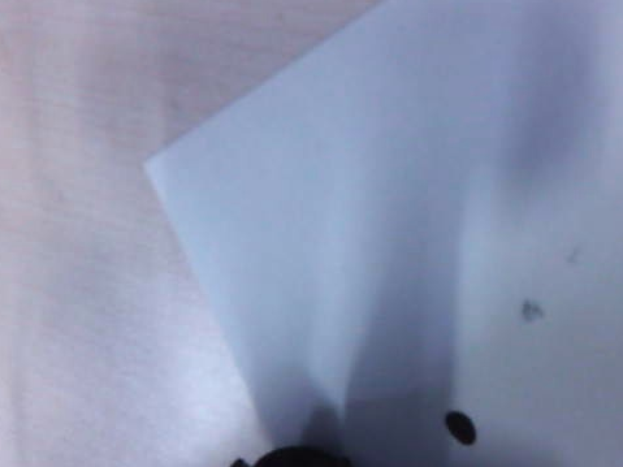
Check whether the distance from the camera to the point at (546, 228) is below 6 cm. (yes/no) No.
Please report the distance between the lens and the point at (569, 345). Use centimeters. Somewhere near 7.7 cm.
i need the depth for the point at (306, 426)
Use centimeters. The camera is 10.6 cm from the point at (306, 426).
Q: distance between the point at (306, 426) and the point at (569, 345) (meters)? I'd say 0.050 m.
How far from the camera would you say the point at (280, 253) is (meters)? Maybe 0.100 m.
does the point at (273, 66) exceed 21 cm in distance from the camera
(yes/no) No.
